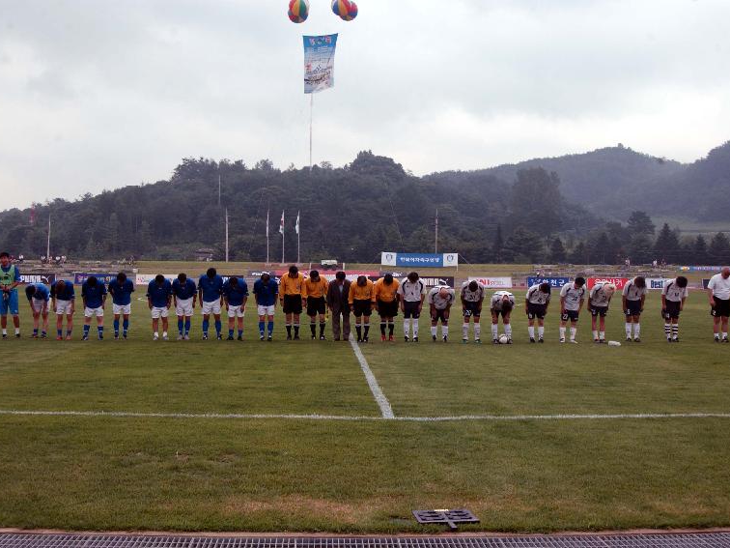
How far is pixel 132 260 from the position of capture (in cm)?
6704

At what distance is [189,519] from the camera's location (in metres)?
4.65

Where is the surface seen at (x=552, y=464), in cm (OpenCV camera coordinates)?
(158, 160, 601)

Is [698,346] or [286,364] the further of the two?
[698,346]

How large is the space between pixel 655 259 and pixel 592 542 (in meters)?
76.2

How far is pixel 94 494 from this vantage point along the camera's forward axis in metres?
5.06

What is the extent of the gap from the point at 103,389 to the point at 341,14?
2344 cm

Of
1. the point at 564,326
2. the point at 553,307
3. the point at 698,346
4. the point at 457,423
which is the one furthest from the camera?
the point at 553,307

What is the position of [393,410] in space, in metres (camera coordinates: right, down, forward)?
(0.33, 1.57, 8.16)

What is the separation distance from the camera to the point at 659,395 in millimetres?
9375

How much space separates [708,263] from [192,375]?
7160cm

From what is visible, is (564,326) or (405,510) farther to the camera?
(564,326)

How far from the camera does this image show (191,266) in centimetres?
6254

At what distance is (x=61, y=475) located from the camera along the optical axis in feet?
17.9

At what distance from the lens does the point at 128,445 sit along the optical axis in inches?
250

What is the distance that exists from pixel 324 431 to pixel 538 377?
4919mm

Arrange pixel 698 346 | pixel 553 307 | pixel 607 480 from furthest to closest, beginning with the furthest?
1. pixel 553 307
2. pixel 698 346
3. pixel 607 480

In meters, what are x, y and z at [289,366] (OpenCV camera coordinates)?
(-1.26, 1.54, 11.72)

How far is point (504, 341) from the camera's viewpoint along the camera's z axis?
15904mm

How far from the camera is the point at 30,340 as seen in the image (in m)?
15.3

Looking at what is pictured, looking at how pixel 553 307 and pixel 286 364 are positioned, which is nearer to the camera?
pixel 286 364

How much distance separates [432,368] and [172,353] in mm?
5039

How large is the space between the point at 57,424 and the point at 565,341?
484 inches
